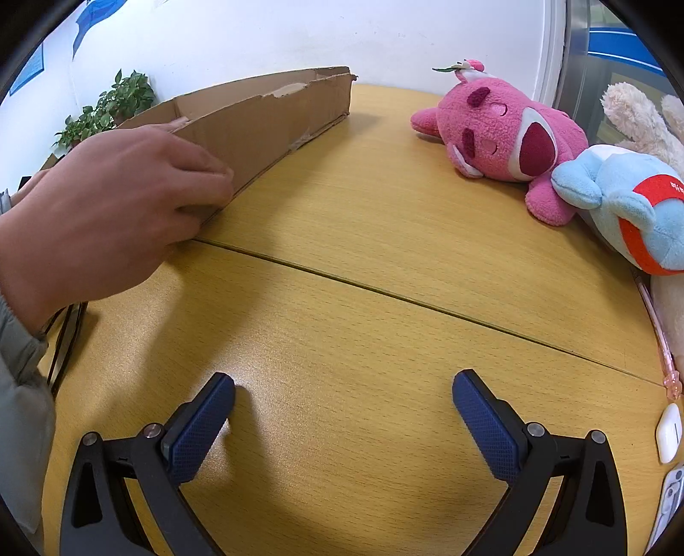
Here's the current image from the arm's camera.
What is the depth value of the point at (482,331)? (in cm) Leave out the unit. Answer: 12.1
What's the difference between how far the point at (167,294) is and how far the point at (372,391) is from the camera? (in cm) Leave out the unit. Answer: 3.5
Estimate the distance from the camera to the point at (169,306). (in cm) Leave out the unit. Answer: 13.5
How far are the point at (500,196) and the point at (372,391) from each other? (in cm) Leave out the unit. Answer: 21.2
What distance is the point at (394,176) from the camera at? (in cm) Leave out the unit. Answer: 21.2
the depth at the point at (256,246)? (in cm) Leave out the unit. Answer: 16.1
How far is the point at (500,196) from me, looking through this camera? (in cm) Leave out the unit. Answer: 20.1
